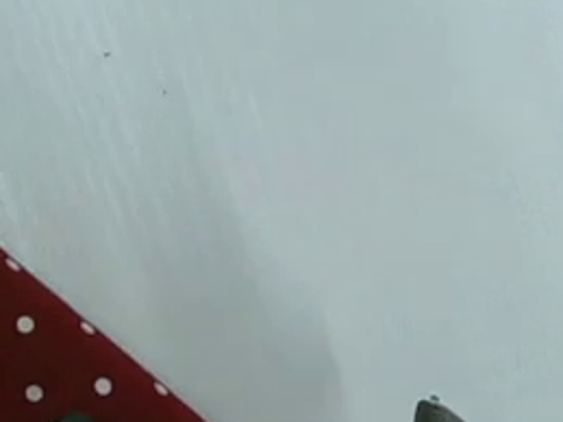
From the camera, how far is the point at (x=503, y=270)? Measure in inches. Answer: 8.0
How far does the point at (x=507, y=325) lie from the point of view of this shot? Measure in inches. Answer: 7.8
For this image, determine the depth of the point at (x=551, y=218). Measure in inches. Answer: 8.2
How far is it from the point at (x=518, y=85) over to the point at (x=507, y=325)? Measure in inches. Answer: 2.3
I'm checking: the point at (x=120, y=68) further than 9 inches from the camera? Answer yes or no. Answer: No.
distance from camera to the point at (x=359, y=231)? Measure in inches. Answer: 7.6
Not the pixel distance, the real one: how far is the point at (x=222, y=138) from the point at (x=503, y=270)? Measure in inches. Answer: 2.9
